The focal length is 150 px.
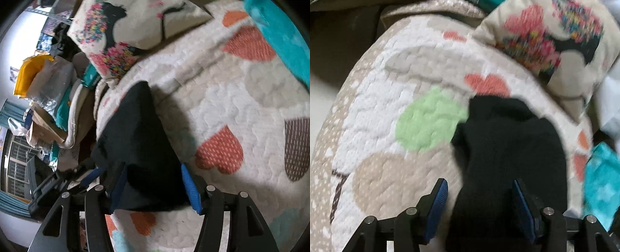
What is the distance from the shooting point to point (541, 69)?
275 millimetres

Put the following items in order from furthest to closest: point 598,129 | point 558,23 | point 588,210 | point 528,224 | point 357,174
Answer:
point 598,129 > point 588,210 > point 558,23 > point 357,174 > point 528,224

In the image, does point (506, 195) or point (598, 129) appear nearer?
point (506, 195)

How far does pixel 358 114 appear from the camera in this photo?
0.138 metres

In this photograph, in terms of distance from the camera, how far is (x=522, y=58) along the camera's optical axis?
0.905 ft

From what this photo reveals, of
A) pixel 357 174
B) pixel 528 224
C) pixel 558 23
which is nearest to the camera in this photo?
pixel 528 224

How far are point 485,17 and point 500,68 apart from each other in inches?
5.96

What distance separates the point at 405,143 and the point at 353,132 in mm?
63

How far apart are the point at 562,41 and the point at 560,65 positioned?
53 millimetres

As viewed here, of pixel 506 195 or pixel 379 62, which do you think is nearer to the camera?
pixel 506 195

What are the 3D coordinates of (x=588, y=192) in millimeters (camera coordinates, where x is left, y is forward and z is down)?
(-318, 263, 164)

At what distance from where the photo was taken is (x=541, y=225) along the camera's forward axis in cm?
5.6

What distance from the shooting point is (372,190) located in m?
0.115

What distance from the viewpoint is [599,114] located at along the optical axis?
0.376m

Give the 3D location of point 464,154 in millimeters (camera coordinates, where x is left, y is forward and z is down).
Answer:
(1, 172, 32)

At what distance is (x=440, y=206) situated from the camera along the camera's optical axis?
0.091 meters

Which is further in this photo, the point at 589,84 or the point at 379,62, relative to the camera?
the point at 589,84

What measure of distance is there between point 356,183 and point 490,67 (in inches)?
10.05

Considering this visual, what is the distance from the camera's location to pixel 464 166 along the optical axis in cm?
16.8

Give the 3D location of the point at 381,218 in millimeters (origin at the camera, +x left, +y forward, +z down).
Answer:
(82, 108, 83)

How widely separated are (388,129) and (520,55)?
273 millimetres

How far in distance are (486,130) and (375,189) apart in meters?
0.130

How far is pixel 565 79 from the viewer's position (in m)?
0.266
